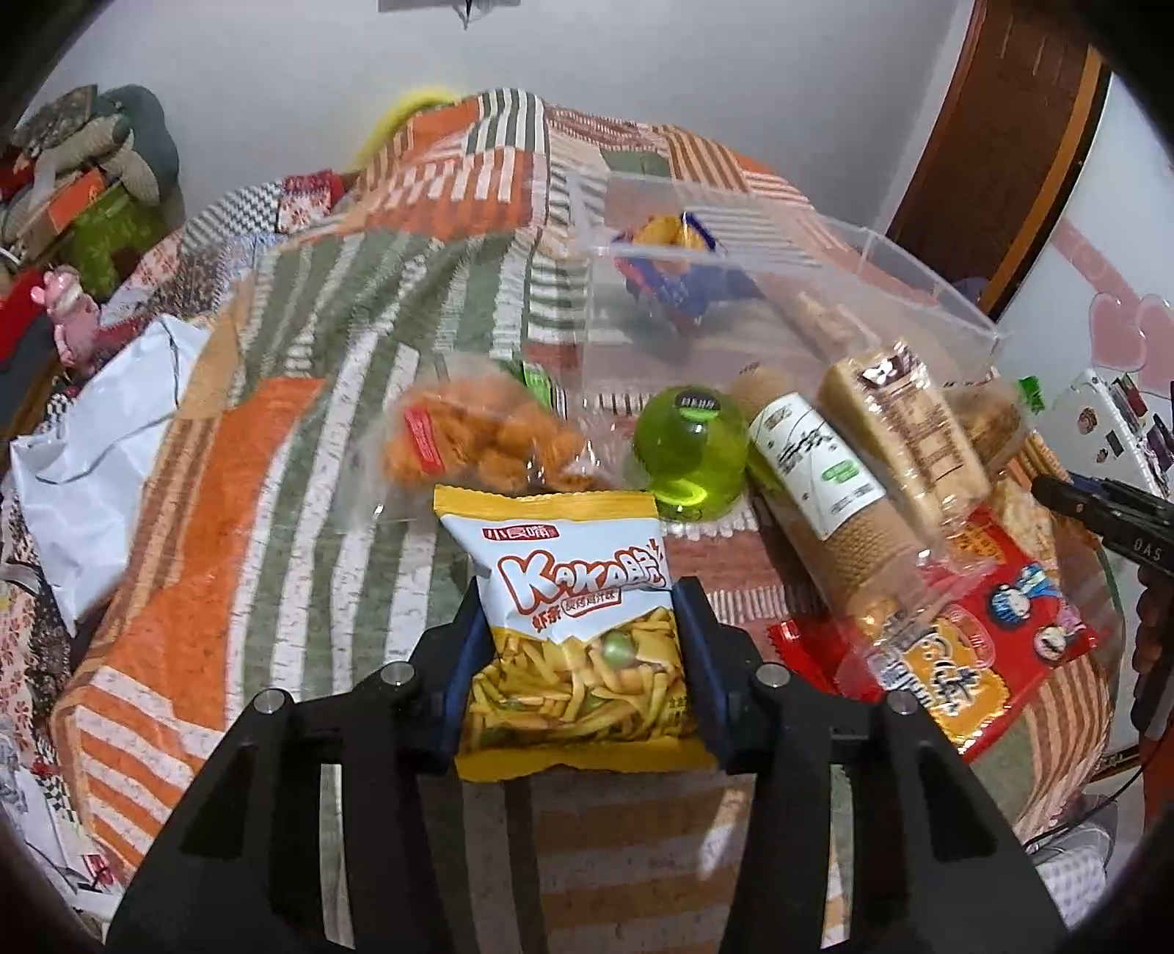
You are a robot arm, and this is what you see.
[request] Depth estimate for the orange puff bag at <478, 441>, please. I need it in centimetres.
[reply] Roughly 14.7 centimetres.
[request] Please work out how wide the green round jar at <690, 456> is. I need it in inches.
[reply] Around 1.6 inches, I'd say.
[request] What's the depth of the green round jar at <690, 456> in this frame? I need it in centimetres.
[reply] 15.3 centimetres.
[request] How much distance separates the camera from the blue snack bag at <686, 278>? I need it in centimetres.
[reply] It's roughly 15.7 centimetres from the lens.
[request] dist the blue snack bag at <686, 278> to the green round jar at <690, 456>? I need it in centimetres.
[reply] I'd say 6.8 centimetres.
